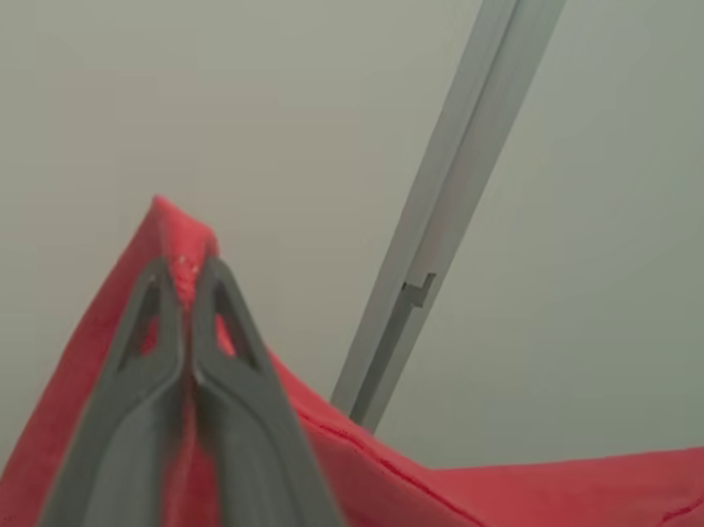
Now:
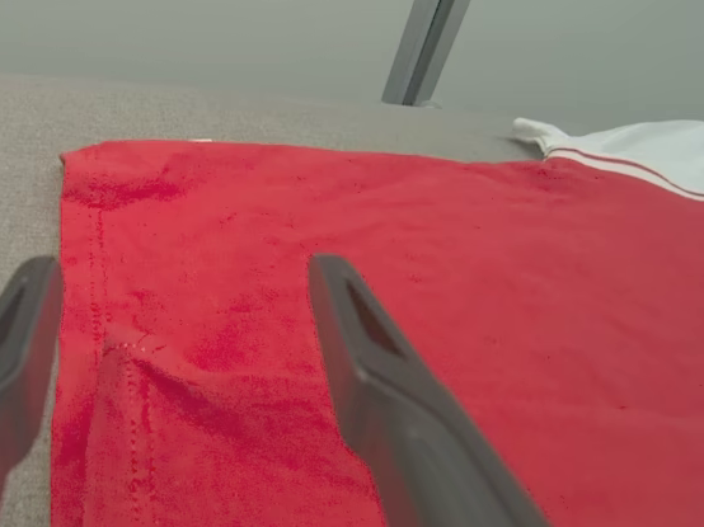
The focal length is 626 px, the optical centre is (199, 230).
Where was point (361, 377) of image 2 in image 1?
on the gripper
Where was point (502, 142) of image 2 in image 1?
out of view
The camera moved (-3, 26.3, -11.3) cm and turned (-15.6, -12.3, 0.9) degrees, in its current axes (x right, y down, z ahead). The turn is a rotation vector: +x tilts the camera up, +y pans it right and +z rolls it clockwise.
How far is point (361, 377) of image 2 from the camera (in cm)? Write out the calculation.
Match in image 1: it moves with the camera, so can't triangulate
Estimated depth ≈ 8.1 cm
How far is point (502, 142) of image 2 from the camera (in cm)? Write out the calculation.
Match in image 1: out of view, so can't triangulate
Estimated depth ≈ 39.5 cm
